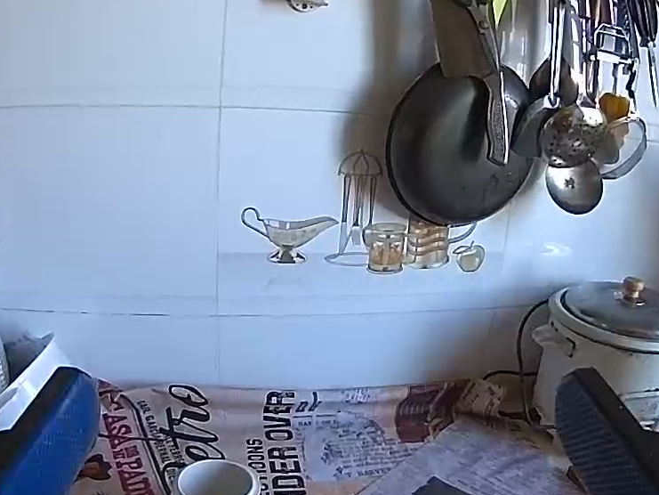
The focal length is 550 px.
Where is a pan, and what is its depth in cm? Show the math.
Pixel: (442, 176)
Opposite edges: (390, 179), (488, 126)
Span in the image = sqrt((488 - 390)^2 + (179 - 126)^2) = 111 px
Real span: about 15.0 cm
Depth = focal length * real span / span in the image = 550 * 15.0 / 111 = 74.3 cm
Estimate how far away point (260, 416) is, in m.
0.792
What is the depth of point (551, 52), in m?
0.696
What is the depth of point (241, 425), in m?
0.782
